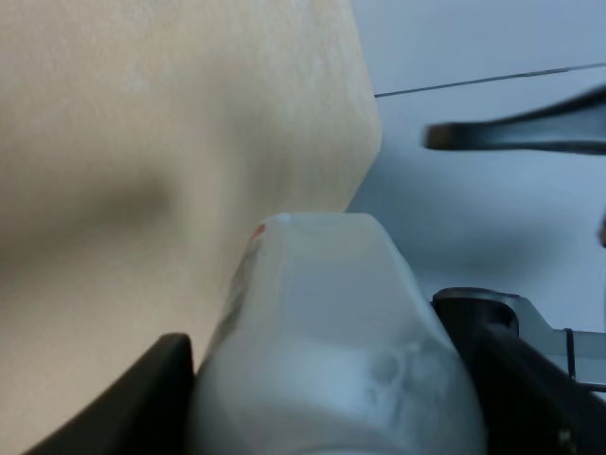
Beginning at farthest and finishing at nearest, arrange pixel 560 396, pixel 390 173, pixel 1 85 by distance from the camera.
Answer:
pixel 390 173
pixel 1 85
pixel 560 396

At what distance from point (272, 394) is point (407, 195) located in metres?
0.438

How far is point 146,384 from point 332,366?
0.095 ft

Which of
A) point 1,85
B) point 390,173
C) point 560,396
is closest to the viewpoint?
point 560,396

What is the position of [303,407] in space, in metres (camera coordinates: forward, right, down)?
(0.085, -0.001, 0.026)

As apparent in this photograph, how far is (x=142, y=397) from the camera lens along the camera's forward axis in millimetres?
85

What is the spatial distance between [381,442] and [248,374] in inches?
0.90

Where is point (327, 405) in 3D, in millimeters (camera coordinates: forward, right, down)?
(85, 3, 26)

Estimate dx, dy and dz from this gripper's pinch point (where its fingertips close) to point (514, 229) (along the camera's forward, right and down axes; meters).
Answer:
(0.388, 0.179, -0.031)

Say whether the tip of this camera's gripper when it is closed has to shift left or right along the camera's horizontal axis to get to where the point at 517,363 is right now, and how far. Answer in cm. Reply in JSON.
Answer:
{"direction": "right", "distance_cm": 3.0}

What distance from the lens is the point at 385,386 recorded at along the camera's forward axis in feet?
0.312

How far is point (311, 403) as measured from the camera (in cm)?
8.5

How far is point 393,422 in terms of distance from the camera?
0.087 metres

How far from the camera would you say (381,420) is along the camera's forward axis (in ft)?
0.280

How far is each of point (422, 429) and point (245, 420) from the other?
0.026 meters

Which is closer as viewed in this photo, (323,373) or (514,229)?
(323,373)

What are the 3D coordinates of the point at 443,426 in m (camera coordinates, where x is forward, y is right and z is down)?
(0.086, 0.020, 0.029)

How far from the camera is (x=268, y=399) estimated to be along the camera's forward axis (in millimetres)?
92

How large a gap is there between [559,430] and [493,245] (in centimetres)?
47.3

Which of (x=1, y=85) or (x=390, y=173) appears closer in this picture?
(x=1, y=85)

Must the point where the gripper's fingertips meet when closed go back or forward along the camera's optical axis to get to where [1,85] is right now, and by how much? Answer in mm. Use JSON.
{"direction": "forward", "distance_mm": 44}

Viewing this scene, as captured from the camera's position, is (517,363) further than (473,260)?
No

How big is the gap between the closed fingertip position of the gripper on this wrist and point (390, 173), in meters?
0.396

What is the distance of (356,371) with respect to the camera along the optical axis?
9.0cm

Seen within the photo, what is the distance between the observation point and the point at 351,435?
82 mm

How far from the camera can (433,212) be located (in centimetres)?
52.6
